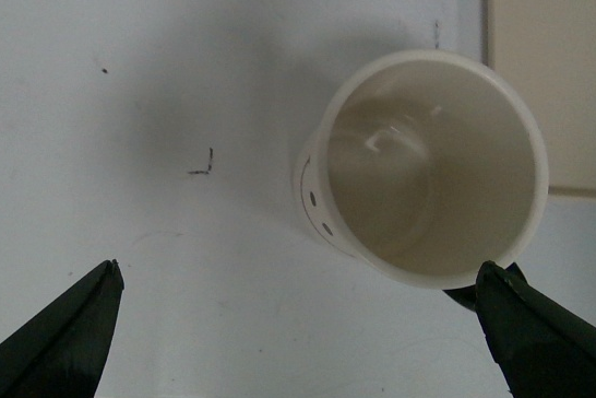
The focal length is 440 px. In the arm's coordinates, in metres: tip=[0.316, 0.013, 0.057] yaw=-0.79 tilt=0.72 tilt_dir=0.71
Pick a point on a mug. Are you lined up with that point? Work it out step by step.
Mug: pixel (425, 166)
Spot straight below the gripper: (246, 260)
Offset right in the image ≈ 0.105 m
Offset up in the image ≈ 0.056 m
Image right, in the arm's axes = (cos(yaw), sin(yaw)) = (cos(-0.79), sin(-0.79)) = (0.704, -0.710)
Image up, in the arm's axes = (-sin(yaw), cos(yaw)) = (0.710, 0.704)
Move = offset right · image right + offset up · image up = 0.105 · (0.704, -0.710) + 0.056 · (0.710, 0.704) = (0.114, -0.035) m
New position = tip + move = (0.316, 0.013) + (0.114, -0.035) = (0.430, -0.022) m
Length of the move = √(0.114² + (-0.035)²) = 0.119 m
Lined up (within 0.02 m)? 0.119 ≥ 0.02, so no
